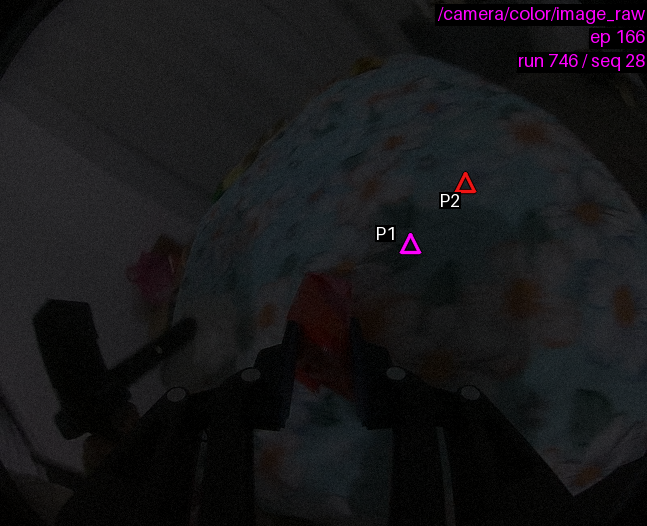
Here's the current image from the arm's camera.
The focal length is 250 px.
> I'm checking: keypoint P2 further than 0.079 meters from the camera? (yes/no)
yes
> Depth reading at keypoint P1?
around 0.147 meters
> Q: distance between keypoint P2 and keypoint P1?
around 0.057 meters
